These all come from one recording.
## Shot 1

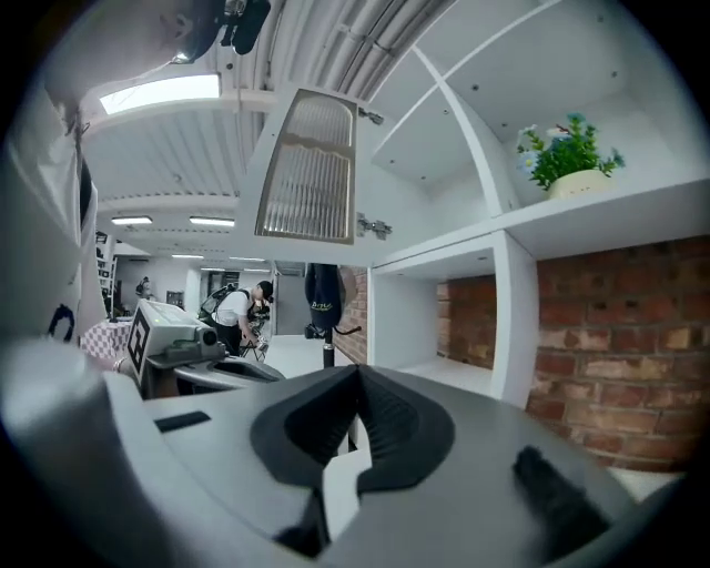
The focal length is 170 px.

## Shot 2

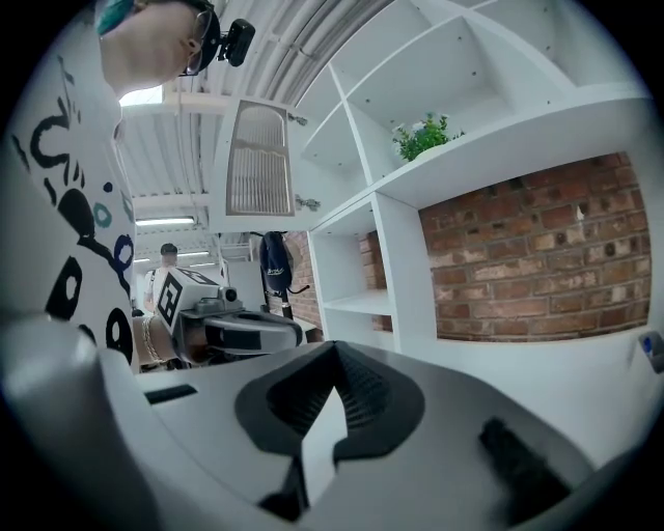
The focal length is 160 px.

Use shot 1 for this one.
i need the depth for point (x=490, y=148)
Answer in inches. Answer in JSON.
{"result_in": 6.8}
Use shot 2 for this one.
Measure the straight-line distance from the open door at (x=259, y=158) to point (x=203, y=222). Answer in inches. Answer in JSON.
{"result_in": 160.4}
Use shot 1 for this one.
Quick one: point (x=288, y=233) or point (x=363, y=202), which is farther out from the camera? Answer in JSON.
{"result": "point (x=363, y=202)"}
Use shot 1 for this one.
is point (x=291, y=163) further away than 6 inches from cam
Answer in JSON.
{"result": true}
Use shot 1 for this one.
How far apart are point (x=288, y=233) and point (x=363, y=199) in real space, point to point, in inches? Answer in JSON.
{"result_in": 8.1}
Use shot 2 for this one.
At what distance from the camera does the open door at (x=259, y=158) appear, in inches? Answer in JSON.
{"result_in": 18.0}
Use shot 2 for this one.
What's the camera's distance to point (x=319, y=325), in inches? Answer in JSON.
{"result_in": 45.9}
